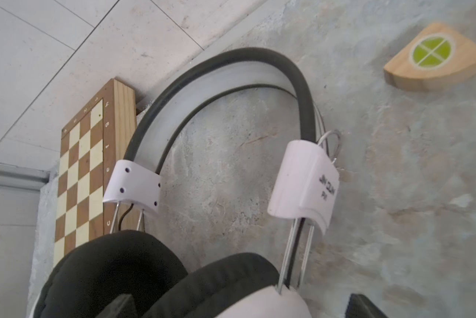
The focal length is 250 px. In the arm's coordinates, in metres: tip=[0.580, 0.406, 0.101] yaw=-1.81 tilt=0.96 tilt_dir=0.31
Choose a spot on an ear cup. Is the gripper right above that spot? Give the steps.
Ear cup: at (199, 290)
Going straight down, the gripper lands at: (236, 309)
Error right in the picture ~ -0.009 m
Error up in the picture ~ 0.006 m
Picture right, in the arm's axes = (cos(yaw), sin(yaw)) = (cos(-1.81), sin(-1.81)) = (-0.237, -0.972)
Picture up, in the arm's axes = (-sin(yaw), cos(yaw)) = (0.972, -0.237)
Move = error right * picture right + error up * picture up = -0.009 * (-0.237, -0.972) + 0.006 * (0.972, -0.237) = (0.008, 0.007) m
New position = tip + move = (0.580, 0.406) + (0.008, 0.007) = (0.588, 0.413) m
Distance to move = sqrt(0.008**2 + 0.007**2) = 0.011 m
Lined up (within 0.02 m)? 0.011 < 0.02, so yes
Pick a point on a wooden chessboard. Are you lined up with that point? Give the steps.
Wooden chessboard: at (98, 132)
Going straight down, the gripper lands at: (236, 309)
Error right in the picture ~ -0.211 m
Error up in the picture ~ 0.139 m
Picture right, in the arm's axes = (cos(yaw), sin(yaw)) = (cos(-1.81), sin(-1.81)) = (-0.237, -0.972)
Picture up, in the arm's axes = (-sin(yaw), cos(yaw)) = (0.972, -0.237)
Move = error right * picture right + error up * picture up = -0.211 * (-0.237, -0.972) + 0.139 * (0.972, -0.237) = (0.185, 0.172) m
New position = tip + move = (0.580, 0.406) + (0.185, 0.172) = (0.765, 0.578) m
Distance to move = sqrt(0.185**2 + 0.172**2) = 0.253 m
Lined up (within 0.02 m)? 0.253 >= 0.02, so no
